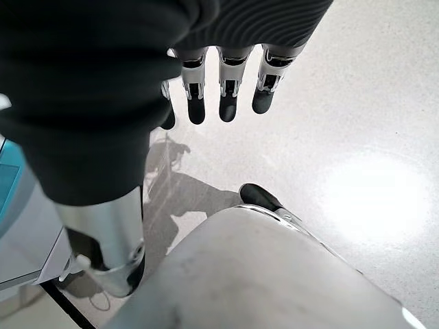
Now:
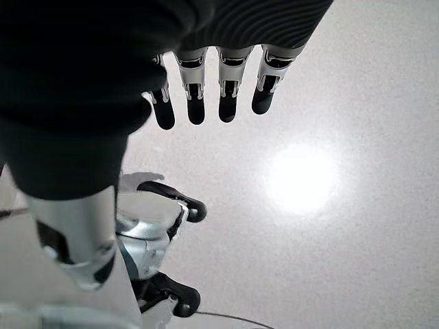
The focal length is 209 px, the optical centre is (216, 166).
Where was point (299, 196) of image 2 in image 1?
[406, 246]
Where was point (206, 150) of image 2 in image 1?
[314, 167]
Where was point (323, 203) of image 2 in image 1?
[432, 263]
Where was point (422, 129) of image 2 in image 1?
out of view
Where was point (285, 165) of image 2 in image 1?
[400, 209]
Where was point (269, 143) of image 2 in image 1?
[389, 180]
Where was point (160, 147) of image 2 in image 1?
[267, 151]
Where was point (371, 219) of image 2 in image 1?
out of view
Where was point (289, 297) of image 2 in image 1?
out of view
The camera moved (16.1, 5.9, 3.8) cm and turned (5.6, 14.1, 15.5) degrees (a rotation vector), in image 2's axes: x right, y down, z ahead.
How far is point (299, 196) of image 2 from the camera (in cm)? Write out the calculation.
Same point in image 1: (406, 246)
Lens distortion: small
With the camera's turn undone = (406, 246) rotated by (-5.6, -14.1, -15.5) degrees = (346, 213)
Shift in x = 346 - 299 = 47 px
Pixels from centre = 346 - 216 = 130 px
Depth = (focal length * move right - pixels from centre * move ahead) / shift = (209 * 16.1 - 130 * 3.8) / 47 = (3364.9 - 494) / 47 = 2870.9 / 47 = 61.1 cm
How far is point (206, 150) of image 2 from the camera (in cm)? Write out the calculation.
Same point in image 1: (314, 167)
Lens distortion: small
With the camera's turn undone = (314, 167) rotated by (-5.6, -14.1, -15.5) degrees = (257, 169)
Shift in x = 257 - 206 = 51 px
Pixels from centre = 257 - 216 = 41 px
Depth = (focal length * move right - pixels from centre * move ahead) / shift = (209 * 16.1 - 41 * 3.8) / 51 = (3364.9 - 155.8) / 51 = 3209.1 / 51 = 62.9 cm
